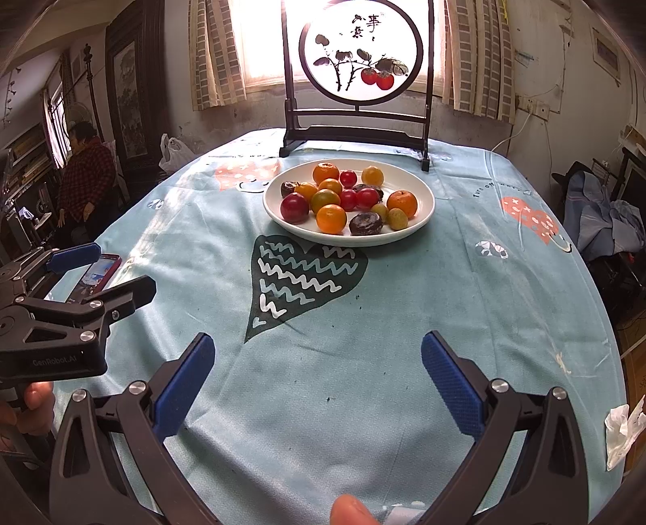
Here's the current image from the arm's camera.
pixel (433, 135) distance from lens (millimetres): 994
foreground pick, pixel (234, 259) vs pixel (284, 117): pixel (234, 259)
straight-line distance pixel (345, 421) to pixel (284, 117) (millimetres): 1367
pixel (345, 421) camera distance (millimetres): 162
